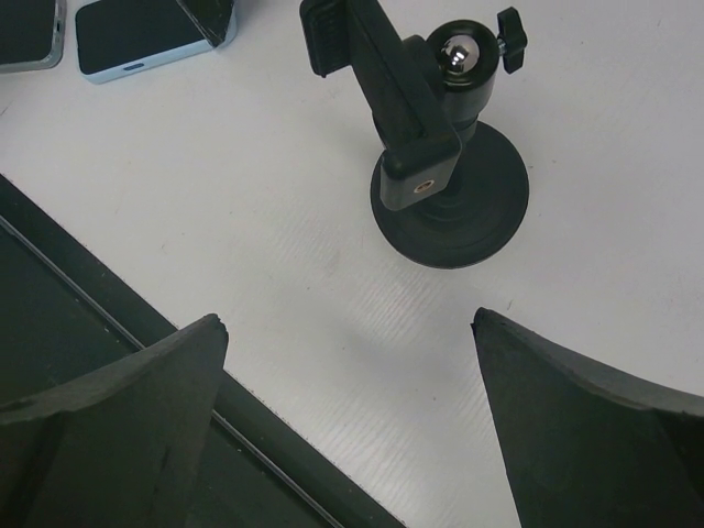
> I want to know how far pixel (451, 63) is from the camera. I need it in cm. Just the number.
14.9
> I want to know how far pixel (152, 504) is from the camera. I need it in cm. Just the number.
9.5
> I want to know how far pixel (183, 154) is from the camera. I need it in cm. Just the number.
36.5
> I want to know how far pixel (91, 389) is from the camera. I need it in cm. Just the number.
8.3
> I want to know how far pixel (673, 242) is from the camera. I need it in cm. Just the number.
28.9
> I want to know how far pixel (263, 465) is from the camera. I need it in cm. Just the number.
32.1
